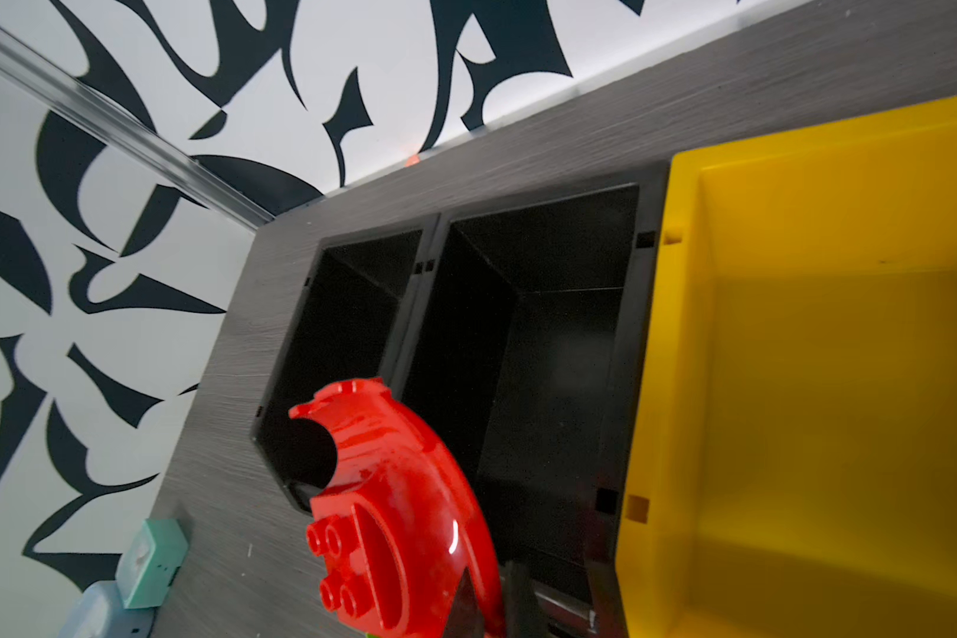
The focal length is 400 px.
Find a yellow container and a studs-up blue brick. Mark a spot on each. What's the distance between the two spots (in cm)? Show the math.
Yellow container: at (852, 537), depth ≈ 14.5 cm
Studs-up blue brick: at (147, 564), depth ≈ 38.4 cm
Difference across the image ≈ 48.4 cm
Depth difference = 38.4 − 14.5 = 23.9 cm
Total distance = √(difference across the image² + depth difference²) = √(48.4² + 23.9²) = 54.0 cm
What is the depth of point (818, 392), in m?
0.164
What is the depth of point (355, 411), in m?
0.111
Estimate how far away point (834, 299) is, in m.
0.171
